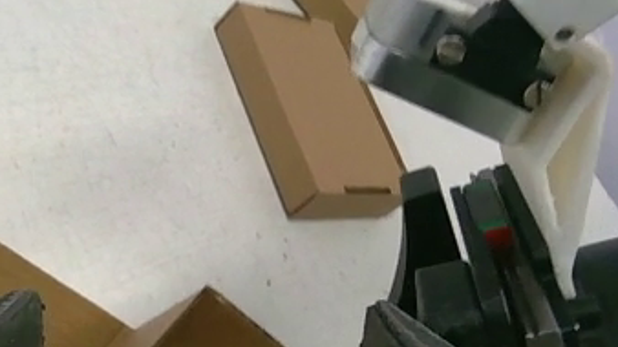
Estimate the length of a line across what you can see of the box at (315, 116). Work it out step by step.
Physical span ~ 13.3 cm
Edge pixels: (273, 11), (355, 216)
Span in pixels = sqrt((355 - 273)**2 + (216 - 11)**2) = 221 px
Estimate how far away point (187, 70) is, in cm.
40.3
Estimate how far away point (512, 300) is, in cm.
17.3
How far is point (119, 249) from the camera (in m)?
0.319
